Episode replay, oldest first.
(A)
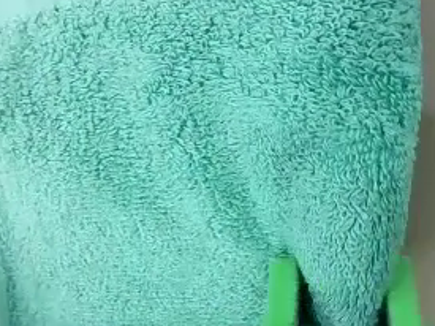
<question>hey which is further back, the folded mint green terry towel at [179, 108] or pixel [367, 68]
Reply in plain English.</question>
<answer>From the camera's viewpoint, the farther of the folded mint green terry towel at [179, 108] and pixel [367, 68] is the folded mint green terry towel at [179, 108].</answer>
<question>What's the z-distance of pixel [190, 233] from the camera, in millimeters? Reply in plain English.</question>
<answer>Pixel [190, 233] appears at a camera distance of 161 mm.</answer>
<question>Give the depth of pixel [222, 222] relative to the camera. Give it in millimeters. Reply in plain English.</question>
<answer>The photo places pixel [222, 222] at a depth of 155 mm.</answer>
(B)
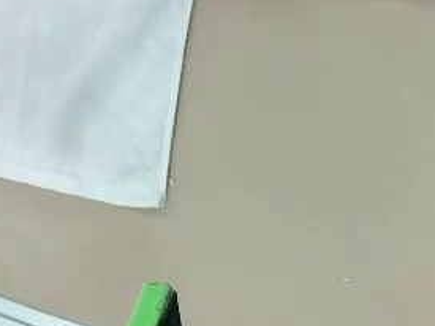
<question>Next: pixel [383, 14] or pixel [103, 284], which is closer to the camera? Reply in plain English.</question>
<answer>Between pixel [383, 14] and pixel [103, 284], the one closer to the camera is pixel [383, 14].</answer>
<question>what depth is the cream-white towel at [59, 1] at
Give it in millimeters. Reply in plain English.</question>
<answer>From where the picture was taken, the cream-white towel at [59, 1] is about 511 mm away.</answer>
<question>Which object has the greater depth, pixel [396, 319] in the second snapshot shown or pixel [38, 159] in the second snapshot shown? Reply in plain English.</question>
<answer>Comparing pixel [396, 319] in the second snapshot shown with pixel [38, 159] in the second snapshot shown, the object at greater depth is pixel [38, 159] in the second snapshot shown.</answer>
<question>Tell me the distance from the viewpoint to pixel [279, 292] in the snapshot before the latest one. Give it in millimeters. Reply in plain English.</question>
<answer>The z-distance from the camera to pixel [279, 292] in the snapshot before the latest one is 131 mm.</answer>
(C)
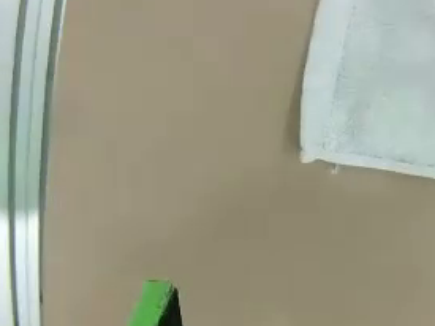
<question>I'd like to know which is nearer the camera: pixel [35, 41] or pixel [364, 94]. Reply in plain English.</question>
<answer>Weighing pixel [35, 41] against pixel [364, 94] for camera distance, the nearer is pixel [364, 94].</answer>
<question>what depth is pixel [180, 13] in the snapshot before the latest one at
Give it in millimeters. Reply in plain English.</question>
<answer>From the lens, pixel [180, 13] in the snapshot before the latest one is about 471 mm away.</answer>
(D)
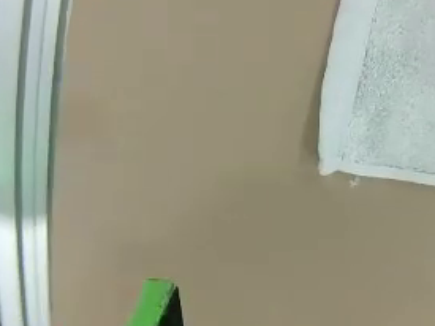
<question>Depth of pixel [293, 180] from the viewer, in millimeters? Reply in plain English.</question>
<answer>From the viewpoint of this photo, pixel [293, 180] is 312 mm away.</answer>
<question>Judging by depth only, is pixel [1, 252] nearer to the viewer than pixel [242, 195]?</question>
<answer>no</answer>
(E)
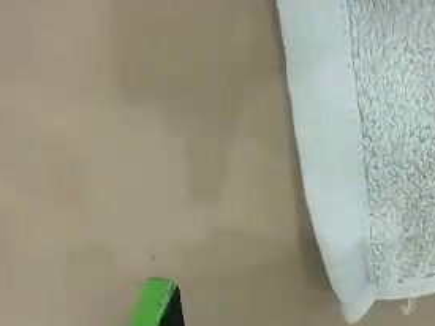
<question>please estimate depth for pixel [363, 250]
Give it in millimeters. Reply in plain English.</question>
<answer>Pixel [363, 250] sits 176 mm from the camera.</answer>
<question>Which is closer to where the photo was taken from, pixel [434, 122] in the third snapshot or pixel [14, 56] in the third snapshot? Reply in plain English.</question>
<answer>In the comparison between pixel [434, 122] in the third snapshot and pixel [14, 56] in the third snapshot, the closer to the camera is pixel [434, 122] in the third snapshot.</answer>
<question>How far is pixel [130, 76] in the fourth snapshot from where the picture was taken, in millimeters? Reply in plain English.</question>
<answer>The photo places pixel [130, 76] in the fourth snapshot at a depth of 293 mm.</answer>
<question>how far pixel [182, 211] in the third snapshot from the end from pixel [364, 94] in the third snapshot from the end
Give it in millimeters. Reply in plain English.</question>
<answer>The real-world distance between pixel [182, 211] in the third snapshot from the end and pixel [364, 94] in the third snapshot from the end is approximately 126 mm.</answer>
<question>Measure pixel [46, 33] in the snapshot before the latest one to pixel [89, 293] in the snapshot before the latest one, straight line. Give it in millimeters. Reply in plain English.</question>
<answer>A string stretched from pixel [46, 33] in the snapshot before the latest one to pixel [89, 293] in the snapshot before the latest one would measure 202 mm.</answer>
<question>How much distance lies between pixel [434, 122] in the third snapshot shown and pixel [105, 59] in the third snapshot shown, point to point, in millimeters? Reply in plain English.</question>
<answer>The distance separating pixel [434, 122] in the third snapshot shown and pixel [105, 59] in the third snapshot shown is roughly 189 mm.</answer>
